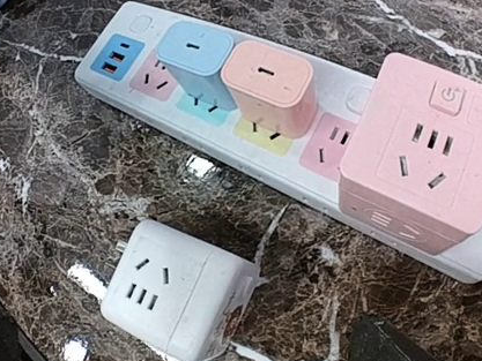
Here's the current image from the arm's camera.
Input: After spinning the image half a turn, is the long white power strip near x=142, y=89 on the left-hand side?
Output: no
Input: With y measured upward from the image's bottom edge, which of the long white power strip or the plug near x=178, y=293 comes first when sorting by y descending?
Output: the long white power strip
